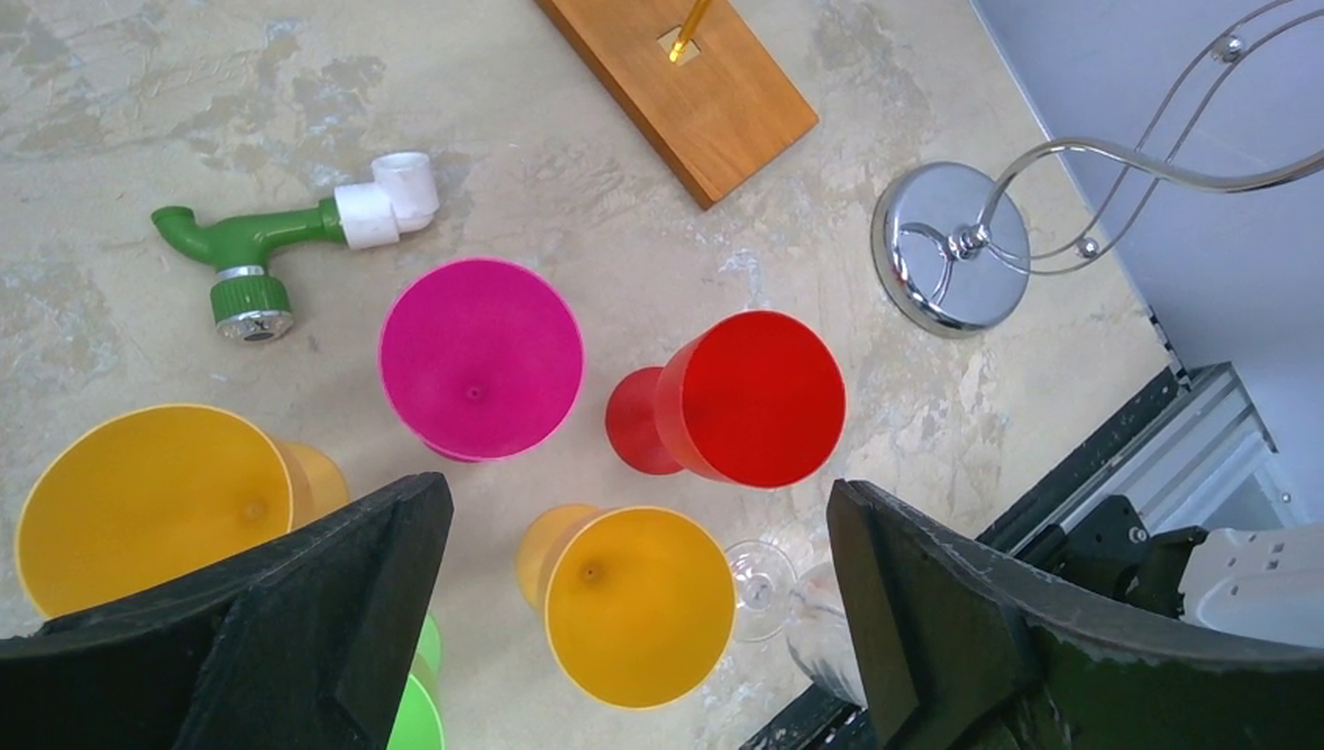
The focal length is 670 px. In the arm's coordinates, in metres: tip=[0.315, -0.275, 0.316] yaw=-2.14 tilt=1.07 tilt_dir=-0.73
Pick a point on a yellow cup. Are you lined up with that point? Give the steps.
Yellow cup: pixel (622, 571)
Going straight down, the gripper lands at: (522, 508)
Error right in the picture ≈ 0.051 m
Error up in the picture ≈ -0.034 m
Picture right, in the arm's axes = (cos(yaw), sin(yaw)) = (cos(-2.14), sin(-2.14)) = (-0.539, -0.842)
Picture up, in the arm's axes = (-sin(yaw), cos(yaw)) = (0.842, -0.539)
Move = error right * picture right + error up * picture up = 0.051 * (-0.539, -0.842) + (-0.034) * (0.842, -0.539) = (-0.056, -0.025) m
New position = tip + move = (0.315, -0.275) + (-0.056, -0.025) = (0.259, -0.300) m
Distance to move = sqrt((-0.056)^2 + (-0.025)^2) = 0.061 m
Lined up (within 0.02 m)? 0.061 >= 0.02, so no
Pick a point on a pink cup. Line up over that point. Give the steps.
Pink cup: pixel (480, 363)
Going straight down, the gripper lands at: (522, 508)
Error right in the picture ≈ -0.032 m
Error up in the picture ≈ 0.077 m
Picture right, in the arm's axes = (cos(yaw), sin(yaw)) = (cos(-2.14), sin(-2.14)) = (-0.539, -0.842)
Picture up, in the arm's axes = (-sin(yaw), cos(yaw)) = (0.842, -0.539)
Move = error right * picture right + error up * picture up = -0.032 * (-0.539, -0.842) + 0.077 * (0.842, -0.539) = (0.082, -0.015) m
New position = tip + move = (0.315, -0.275) + (0.082, -0.015) = (0.397, -0.290) m
Distance to move = sqrt(0.082^2 + (-0.015)^2) = 0.083 m
Lined up before the move (within 0.02 m)? 0.083 >= 0.02, so no
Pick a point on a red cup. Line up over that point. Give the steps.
Red cup: pixel (733, 414)
Going straight down, the gripper lands at: (522, 508)
Error right in the picture ≈ 0.109 m
Error up in the picture ≈ 0.053 m
Picture right, in the arm's axes = (cos(yaw), sin(yaw)) = (cos(-2.14), sin(-2.14)) = (-0.539, -0.842)
Picture up, in the arm's axes = (-sin(yaw), cos(yaw)) = (0.842, -0.539)
Move = error right * picture right + error up * picture up = 0.109 * (-0.539, -0.842) + 0.053 * (0.842, -0.539) = (-0.014, -0.120) m
New position = tip + move = (0.315, -0.275) + (-0.014, -0.120) = (0.301, -0.395) m
Distance to move = sqrt((-0.014)^2 + (-0.120)^2) = 0.121 m
Lined up before the move (within 0.02 m)? 0.121 >= 0.02, so no
